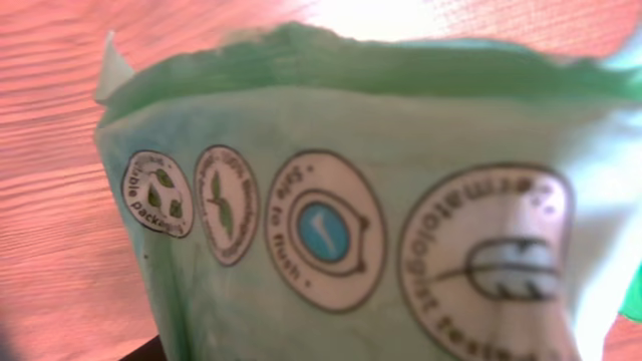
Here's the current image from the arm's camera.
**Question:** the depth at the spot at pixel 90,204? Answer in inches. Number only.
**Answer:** 9.9

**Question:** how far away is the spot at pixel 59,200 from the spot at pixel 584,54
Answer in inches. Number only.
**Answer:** 16.5

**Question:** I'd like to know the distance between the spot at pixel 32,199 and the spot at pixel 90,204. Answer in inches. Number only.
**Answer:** 1.7

